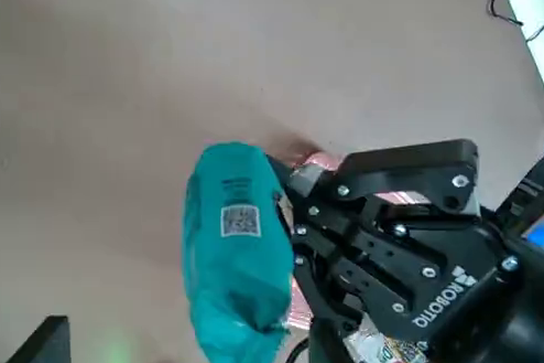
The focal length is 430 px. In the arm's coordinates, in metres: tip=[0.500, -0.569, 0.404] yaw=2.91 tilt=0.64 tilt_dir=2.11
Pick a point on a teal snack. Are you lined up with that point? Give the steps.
Teal snack: at (238, 253)
Spot straight below the gripper: (190, 323)
Gap right in the image ≈ 0.023 m
Gap up in the image ≈ 0.021 m
Image right, in the arm's axes = (cos(yaw), sin(yaw)) = (cos(2.91), sin(2.91)) = (-0.973, 0.230)
Image up, in the arm's axes = (-sin(yaw), cos(yaw)) = (-0.230, -0.973)
Move = gap right × image right + gap up × image up = 0.023 × (-0.973, 0.230) + 0.021 × (-0.230, -0.973) = (-0.027, -0.015) m
New position = tip + move = (0.500, -0.569) + (-0.027, -0.015) = (0.473, -0.584) m
Length of the move = √((-0.027)² + (-0.015)²) = 0.031 m
Lined up (within 0.02 m)? 0.031 ≥ 0.02, so no
